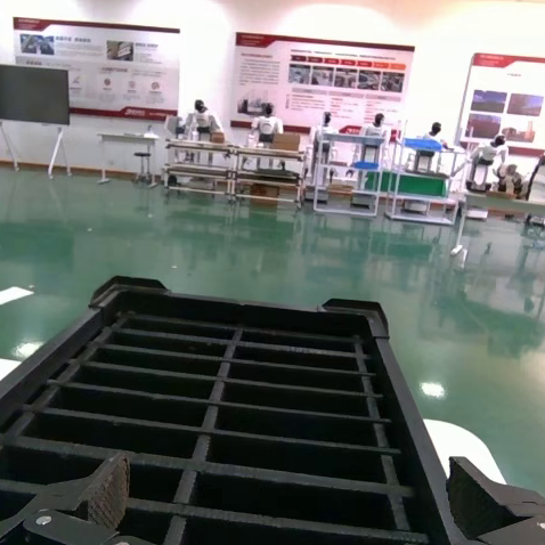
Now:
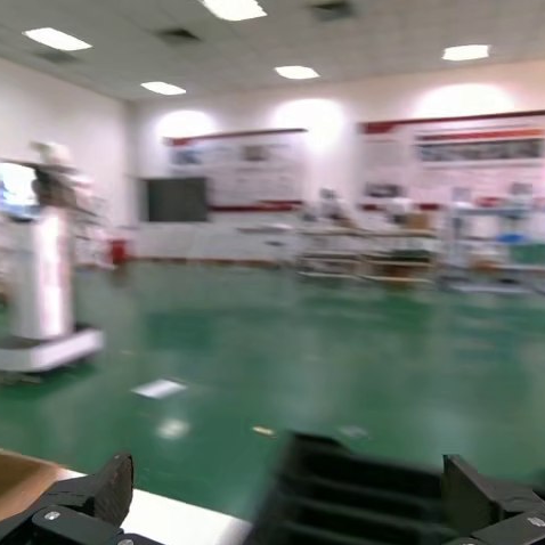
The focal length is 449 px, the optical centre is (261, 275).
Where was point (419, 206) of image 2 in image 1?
[288, 128]
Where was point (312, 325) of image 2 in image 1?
[178, 238]
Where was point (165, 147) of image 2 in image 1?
[13, 29]
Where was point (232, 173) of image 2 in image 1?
[95, 71]
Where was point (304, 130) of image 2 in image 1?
[177, 31]
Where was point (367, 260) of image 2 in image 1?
[235, 177]
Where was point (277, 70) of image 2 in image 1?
out of view
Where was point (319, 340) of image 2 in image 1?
[184, 252]
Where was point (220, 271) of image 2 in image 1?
[82, 182]
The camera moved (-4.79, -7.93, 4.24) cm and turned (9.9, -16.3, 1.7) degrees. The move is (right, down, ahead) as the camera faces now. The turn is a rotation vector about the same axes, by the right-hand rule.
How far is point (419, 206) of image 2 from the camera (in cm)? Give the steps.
Same point in image 1: (288, 128)
Lens distortion: small
Without the rotation = (288, 128) rotated by (-9.9, 16.3, -1.7) degrees = (415, 202)
Shift in x = 415 - 419 = -4 px, too small to triangulate
Depth by eye: about 699.8 cm
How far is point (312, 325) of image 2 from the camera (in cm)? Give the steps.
Same point in image 1: (178, 238)
Lens distortion: small
Without the rotation = (178, 238) rotated by (-9.9, 16.3, -1.7) degrees = (307, 317)
Shift in y = 317 - 325 = -8 px, too small to triangulate
Depth by eye: about 452.8 cm
